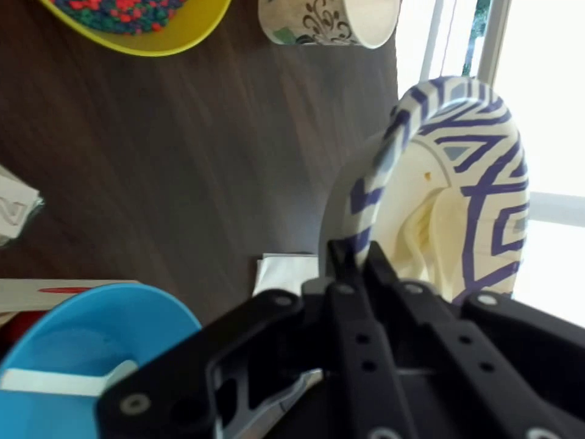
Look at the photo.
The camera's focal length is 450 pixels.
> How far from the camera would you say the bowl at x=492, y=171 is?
I'd say 24.4 cm.
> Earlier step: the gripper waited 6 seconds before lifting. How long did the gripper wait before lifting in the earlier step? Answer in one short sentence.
It waited 6 seconds before lifting.
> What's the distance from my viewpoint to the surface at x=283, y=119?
Close to 49.5 cm.
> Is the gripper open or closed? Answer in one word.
Closed
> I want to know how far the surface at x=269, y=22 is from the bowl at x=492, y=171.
It comes to 28.9 cm.
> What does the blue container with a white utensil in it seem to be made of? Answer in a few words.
Probably plastic
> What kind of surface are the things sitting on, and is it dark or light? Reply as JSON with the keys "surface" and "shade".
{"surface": "wood-look tabletop or floor", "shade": "dark"}
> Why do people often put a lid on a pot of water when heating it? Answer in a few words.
To make it boil faster
